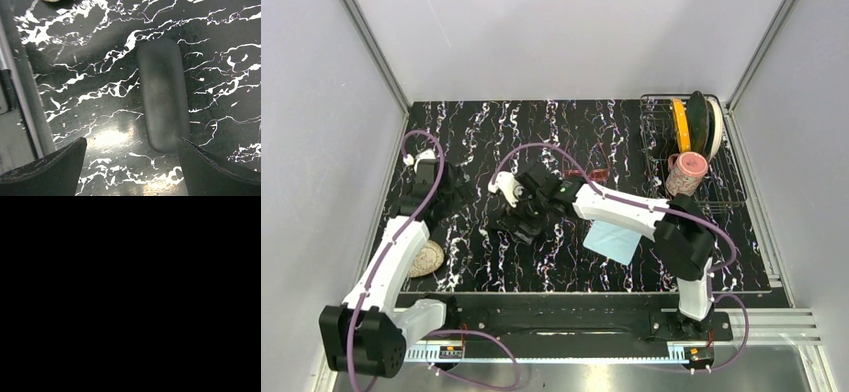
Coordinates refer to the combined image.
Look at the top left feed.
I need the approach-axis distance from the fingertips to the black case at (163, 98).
roughly 72 millimetres
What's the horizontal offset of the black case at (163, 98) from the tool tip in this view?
right: 48 millimetres
